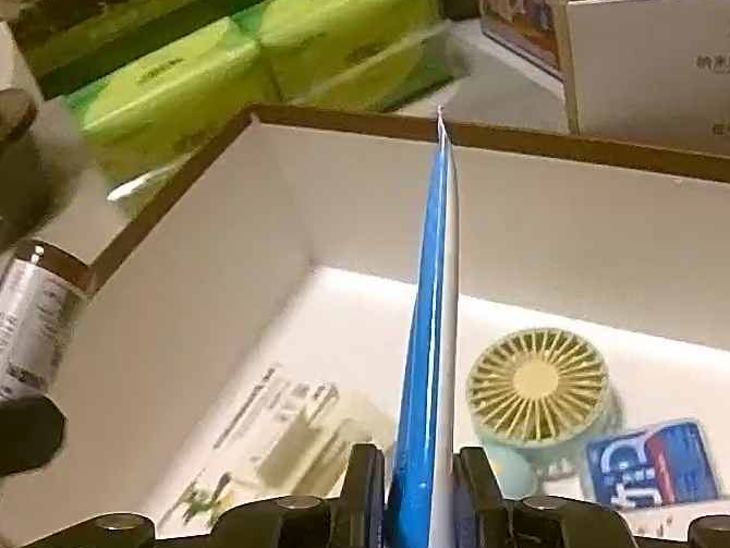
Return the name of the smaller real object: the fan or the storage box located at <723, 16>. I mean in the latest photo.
the fan
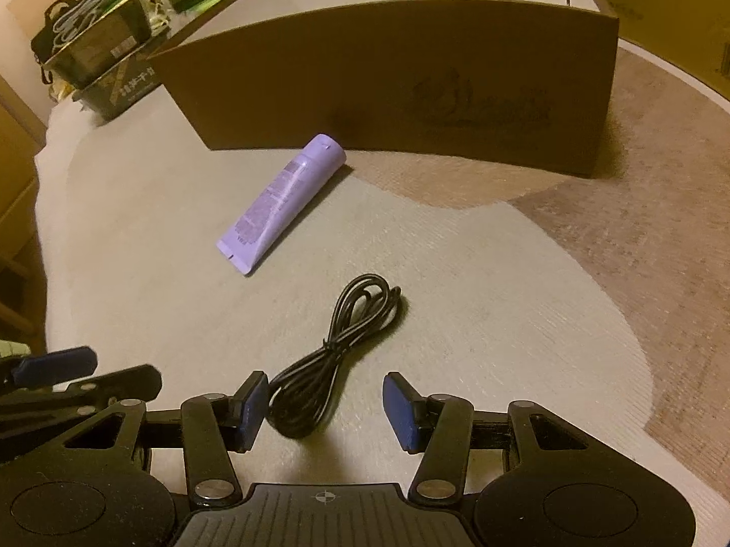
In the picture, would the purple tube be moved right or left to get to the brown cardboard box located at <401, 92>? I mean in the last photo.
right
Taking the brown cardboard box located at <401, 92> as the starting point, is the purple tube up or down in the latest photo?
down
